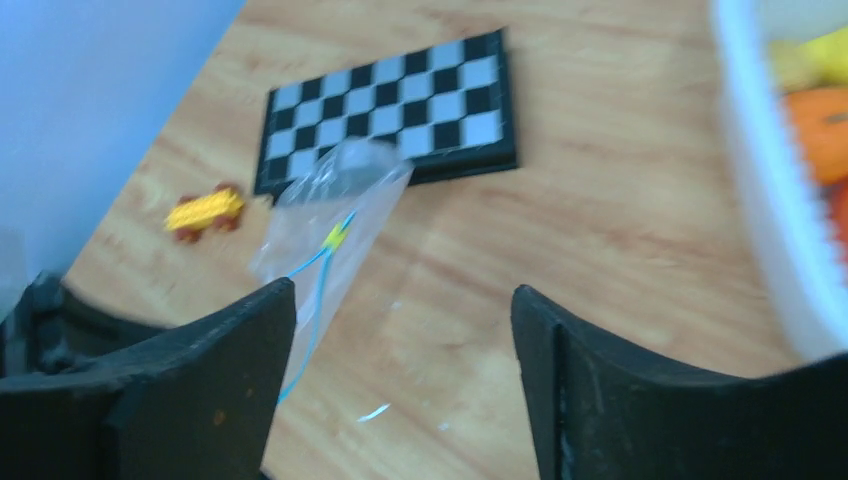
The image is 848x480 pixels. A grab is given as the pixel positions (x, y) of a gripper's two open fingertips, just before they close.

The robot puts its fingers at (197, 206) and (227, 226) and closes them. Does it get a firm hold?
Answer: No

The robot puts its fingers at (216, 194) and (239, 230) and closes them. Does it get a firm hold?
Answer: Yes

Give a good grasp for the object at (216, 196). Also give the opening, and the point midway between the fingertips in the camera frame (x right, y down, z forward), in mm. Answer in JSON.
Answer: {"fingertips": [[201, 241], [205, 191]], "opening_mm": 76, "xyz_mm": [-292, -29, 578]}

